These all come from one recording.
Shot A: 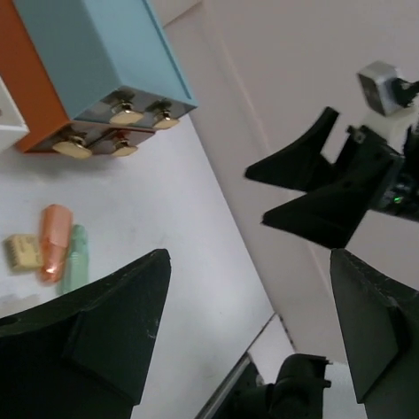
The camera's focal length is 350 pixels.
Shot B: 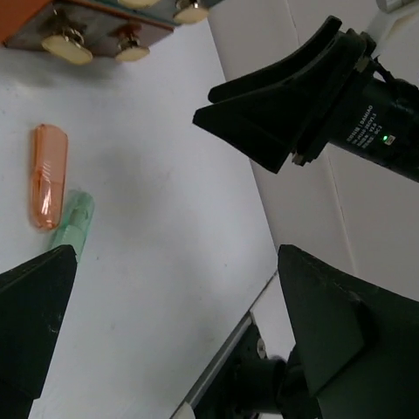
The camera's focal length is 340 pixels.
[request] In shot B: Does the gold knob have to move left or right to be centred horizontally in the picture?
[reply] right
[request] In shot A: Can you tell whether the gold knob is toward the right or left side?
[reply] left
